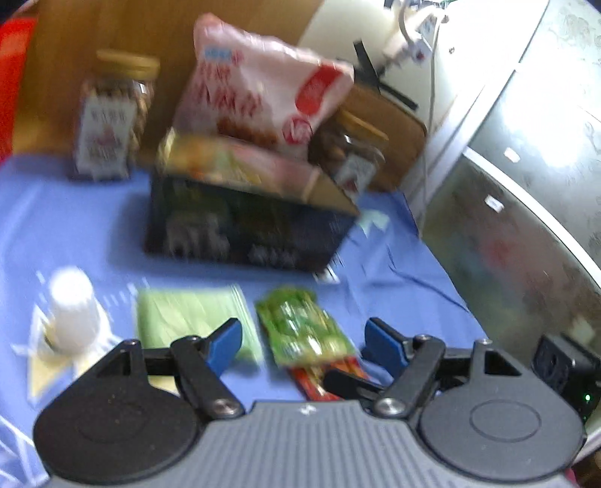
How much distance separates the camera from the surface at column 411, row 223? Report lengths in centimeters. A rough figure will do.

Approx. 58 cm.

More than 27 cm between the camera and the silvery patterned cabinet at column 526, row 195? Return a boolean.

True

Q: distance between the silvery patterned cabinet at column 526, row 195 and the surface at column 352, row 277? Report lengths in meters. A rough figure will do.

Approx. 0.43 m.

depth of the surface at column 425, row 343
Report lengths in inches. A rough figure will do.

Approx. 4 in.

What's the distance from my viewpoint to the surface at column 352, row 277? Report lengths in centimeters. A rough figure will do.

Approx. 33 cm.

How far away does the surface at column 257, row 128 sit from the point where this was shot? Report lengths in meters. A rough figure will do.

Approx. 0.33 m.

